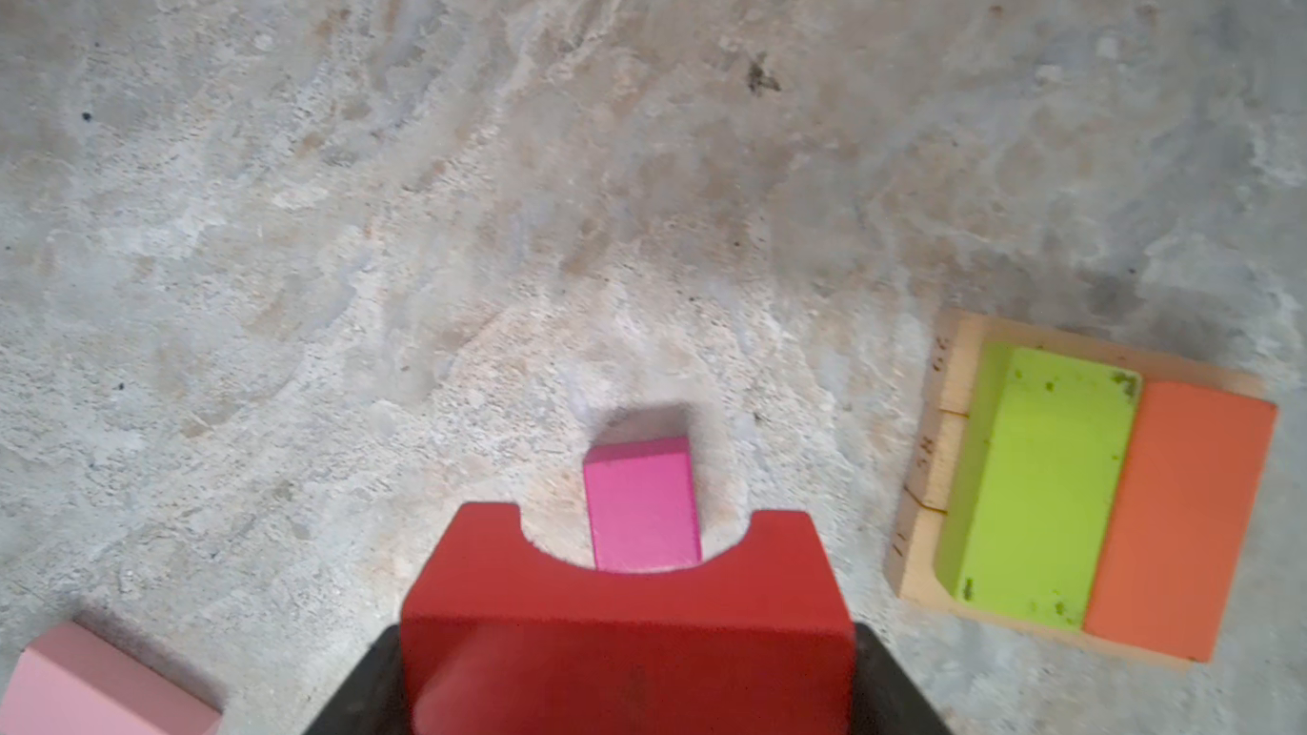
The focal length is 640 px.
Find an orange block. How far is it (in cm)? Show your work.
Position in the image: (1171, 521)
Edges: (1146, 649), (1213, 390)
Span in the image = √((1213 - 1146)² + (649 - 390)²) = 268 px
True span ≈ 5.9 cm
Depth = focal length × true span / span in the image = 640 × 5.9 / 268 = 14.1 cm
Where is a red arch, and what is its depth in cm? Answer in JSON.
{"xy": [628, 601], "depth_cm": 8.8}
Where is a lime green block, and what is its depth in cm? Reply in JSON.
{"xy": [1037, 486], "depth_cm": 15.1}
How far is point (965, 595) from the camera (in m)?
0.154
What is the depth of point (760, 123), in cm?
18.2
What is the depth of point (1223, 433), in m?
0.146
